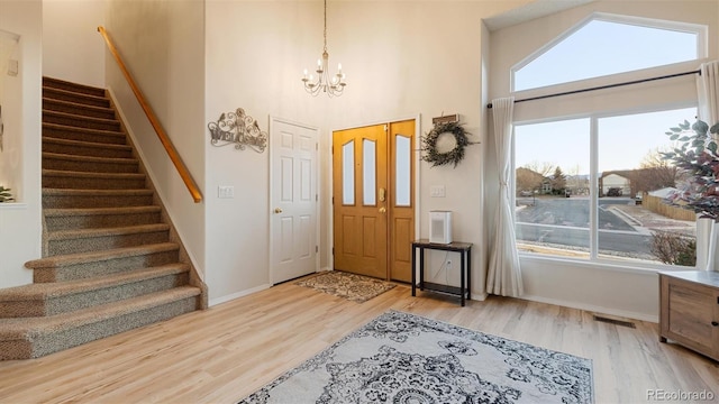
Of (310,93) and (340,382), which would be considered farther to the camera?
(310,93)

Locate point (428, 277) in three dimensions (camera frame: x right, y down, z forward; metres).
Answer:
(0.87, 0.95, 4.04)

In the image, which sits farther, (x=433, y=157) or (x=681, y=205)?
(x=433, y=157)

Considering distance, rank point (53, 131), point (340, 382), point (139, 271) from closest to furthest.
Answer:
point (340, 382), point (139, 271), point (53, 131)

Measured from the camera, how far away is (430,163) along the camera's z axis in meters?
3.97

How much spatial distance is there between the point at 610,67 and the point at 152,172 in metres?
5.34

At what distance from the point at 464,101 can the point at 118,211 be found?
13.5 feet

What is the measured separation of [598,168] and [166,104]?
4918 mm

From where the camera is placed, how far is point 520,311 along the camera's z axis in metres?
3.34

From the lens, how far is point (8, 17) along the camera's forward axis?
2.70m

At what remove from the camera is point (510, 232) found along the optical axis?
3645mm

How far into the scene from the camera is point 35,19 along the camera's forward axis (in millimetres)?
2842

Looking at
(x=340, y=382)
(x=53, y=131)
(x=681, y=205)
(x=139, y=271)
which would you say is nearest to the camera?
(x=340, y=382)

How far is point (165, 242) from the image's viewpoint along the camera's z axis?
3.71 meters

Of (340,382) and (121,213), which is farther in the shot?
(121,213)

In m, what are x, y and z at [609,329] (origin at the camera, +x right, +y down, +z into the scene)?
(2.24, 1.14, 2.88)

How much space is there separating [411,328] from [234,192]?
2423 millimetres

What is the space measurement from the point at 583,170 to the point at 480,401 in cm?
278

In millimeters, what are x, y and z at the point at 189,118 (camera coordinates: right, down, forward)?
(-1893, -931, 3578)

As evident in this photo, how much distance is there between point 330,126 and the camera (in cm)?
490

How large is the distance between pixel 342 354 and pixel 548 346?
5.42 ft

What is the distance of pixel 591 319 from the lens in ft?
10.2

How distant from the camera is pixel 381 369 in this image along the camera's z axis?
7.26ft
